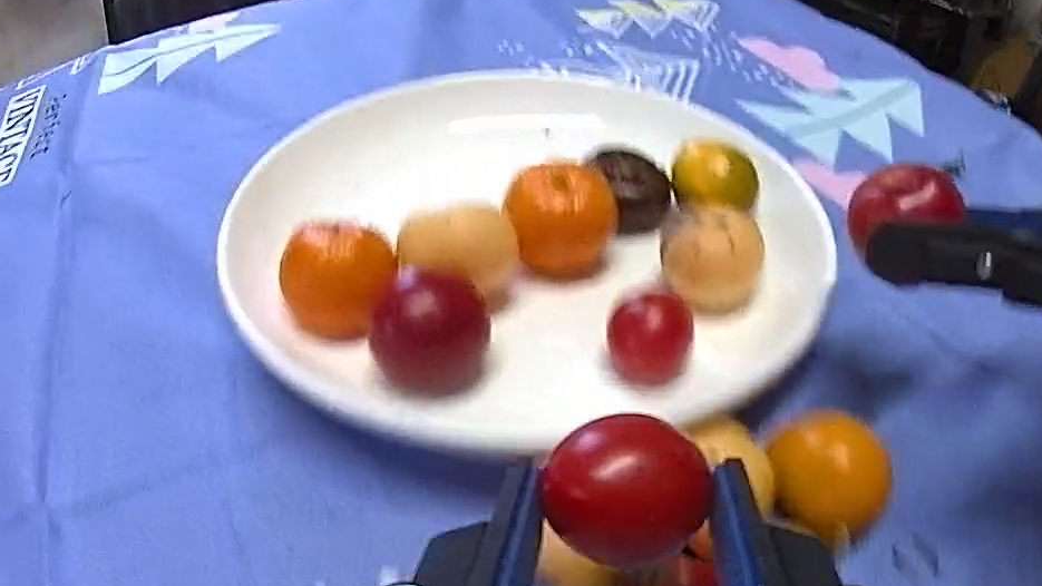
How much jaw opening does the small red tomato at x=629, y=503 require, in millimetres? Approx. 28 millimetres.
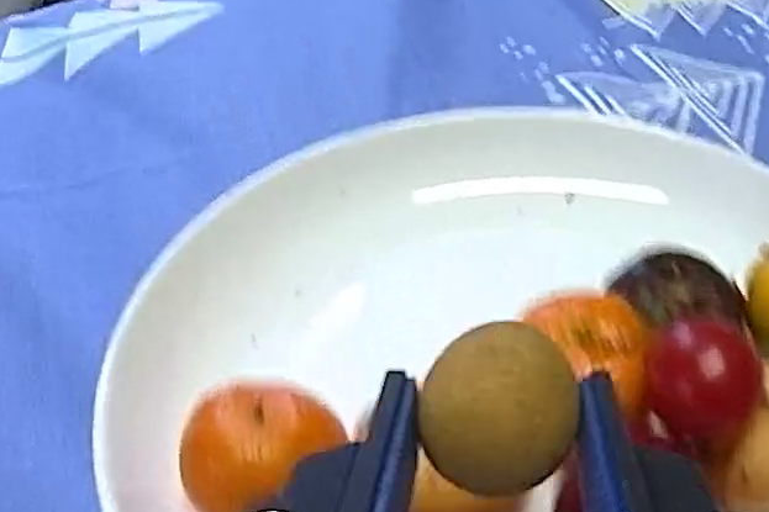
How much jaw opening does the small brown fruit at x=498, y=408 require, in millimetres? Approx. 25 millimetres.
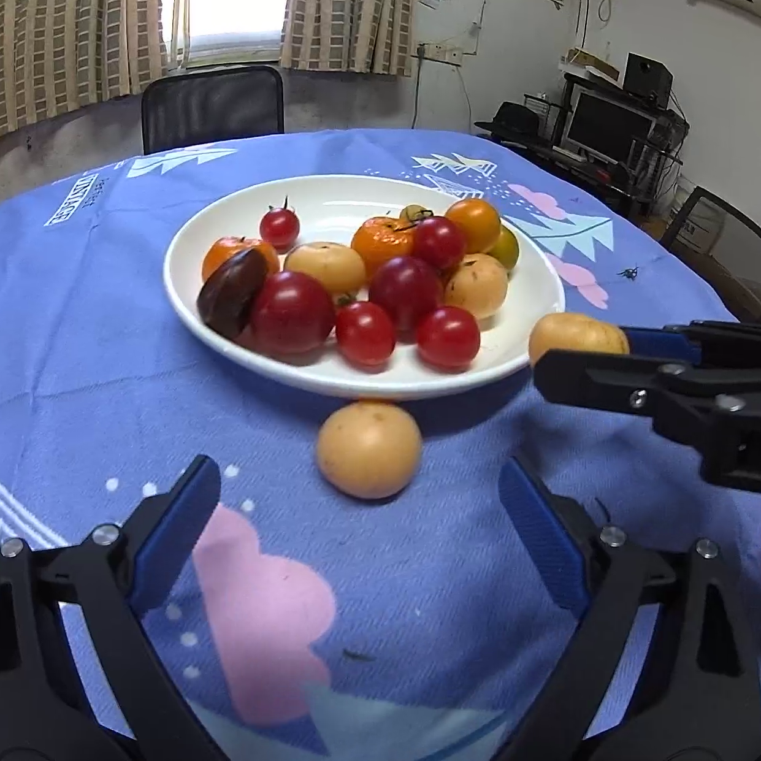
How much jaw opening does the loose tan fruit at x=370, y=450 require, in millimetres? Approx. 40 millimetres.
